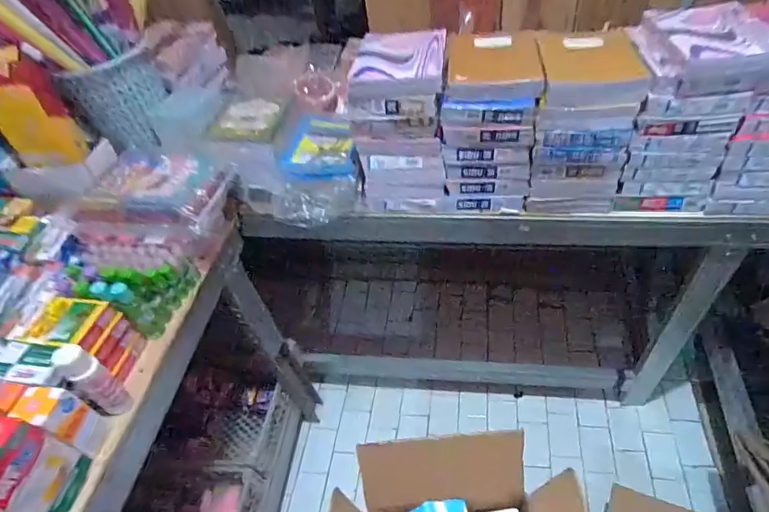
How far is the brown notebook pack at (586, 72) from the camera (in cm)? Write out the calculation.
Endpoints: (544, 72), (650, 72)
Physical span ≈ 18.7 cm
Apparent span = 650 - 544 = 106 px
Focal length ≈ 460 px
Depth = focal length · physical span / apparent span = 460 · 18.7 / 106 = 81.2 cm
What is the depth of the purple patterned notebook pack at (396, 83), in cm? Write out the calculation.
Endpoints: (347, 77), (442, 77)
Physical span ≈ 17.8 cm
Apparent span = 442 - 347 = 95 px
Depth = focal length · physical span / apparent span = 460 · 17.8 / 95 = 86.2 cm
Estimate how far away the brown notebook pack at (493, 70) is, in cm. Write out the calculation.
Endpoints: (445, 72), (543, 72)
Physical span ≈ 17.9 cm
Apparent span = 543 - 445 = 98 px
Depth = focal length · physical span / apparent span = 460 · 17.9 / 98 = 84.0 cm
